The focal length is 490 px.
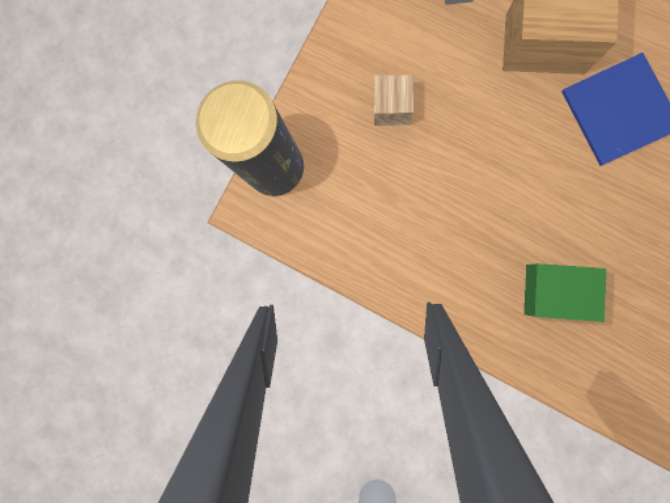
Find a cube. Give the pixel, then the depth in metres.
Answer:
[393, 100], 0.410 metres

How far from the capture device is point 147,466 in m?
1.261

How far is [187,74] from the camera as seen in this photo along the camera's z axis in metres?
1.323

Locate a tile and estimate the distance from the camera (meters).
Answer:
(620, 109), 0.422 meters

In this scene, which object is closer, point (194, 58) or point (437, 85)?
point (437, 85)

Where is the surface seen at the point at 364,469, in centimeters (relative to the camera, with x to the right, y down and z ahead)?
(7.3, 53.8, 122.0)

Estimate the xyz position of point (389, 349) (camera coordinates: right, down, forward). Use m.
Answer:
(0.136, 0.244, 1.235)

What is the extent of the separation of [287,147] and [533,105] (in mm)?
227

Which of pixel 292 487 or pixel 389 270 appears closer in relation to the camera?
pixel 389 270

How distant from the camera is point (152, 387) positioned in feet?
4.180

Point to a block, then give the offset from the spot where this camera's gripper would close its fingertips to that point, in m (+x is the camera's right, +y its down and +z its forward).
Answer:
(565, 292), offset (0.178, 0.008, 0.216)

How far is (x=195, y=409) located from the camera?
1.262m

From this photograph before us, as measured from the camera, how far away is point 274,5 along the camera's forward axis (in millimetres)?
1317

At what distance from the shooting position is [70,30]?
1.357 metres

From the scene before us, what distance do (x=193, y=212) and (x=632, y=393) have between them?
110.3 centimetres

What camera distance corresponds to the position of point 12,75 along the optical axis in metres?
1.361

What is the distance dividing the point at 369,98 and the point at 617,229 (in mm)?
241

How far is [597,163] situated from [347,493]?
105.9 cm

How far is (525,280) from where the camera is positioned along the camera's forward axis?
423 millimetres

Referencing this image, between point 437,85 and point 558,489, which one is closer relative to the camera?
point 437,85

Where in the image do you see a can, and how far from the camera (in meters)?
[250, 136], 0.311 meters
